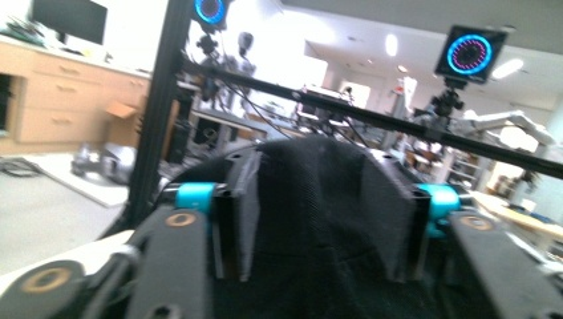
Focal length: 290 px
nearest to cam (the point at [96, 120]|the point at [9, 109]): The point at [9, 109].
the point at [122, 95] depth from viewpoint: 2.91m.
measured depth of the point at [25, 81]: 2.12m.
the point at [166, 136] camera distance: 1.23m.
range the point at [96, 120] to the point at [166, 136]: 1.99m.
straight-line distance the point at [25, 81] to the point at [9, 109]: 0.24m.
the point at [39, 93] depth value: 2.23m.
